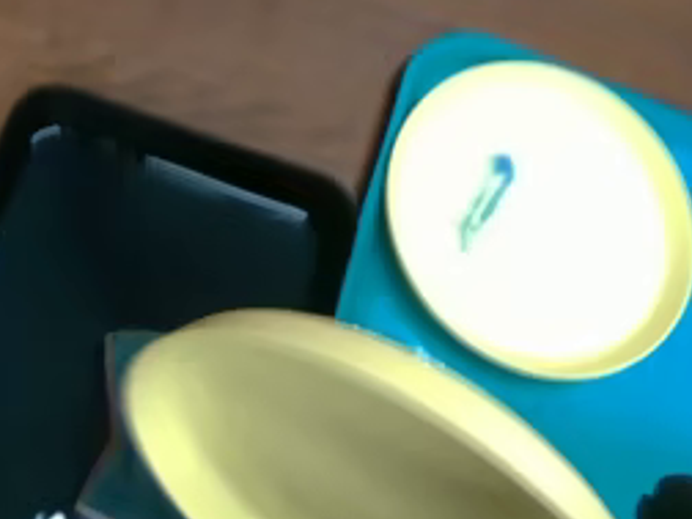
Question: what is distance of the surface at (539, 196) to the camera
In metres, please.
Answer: 0.547

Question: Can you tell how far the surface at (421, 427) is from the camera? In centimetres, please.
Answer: 25.7

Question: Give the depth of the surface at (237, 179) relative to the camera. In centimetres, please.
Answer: 48.8

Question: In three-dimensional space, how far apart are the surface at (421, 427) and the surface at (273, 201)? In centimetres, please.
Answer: 25.6

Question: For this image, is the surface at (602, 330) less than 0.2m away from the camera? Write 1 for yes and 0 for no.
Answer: 0

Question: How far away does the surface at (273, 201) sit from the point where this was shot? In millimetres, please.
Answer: 492

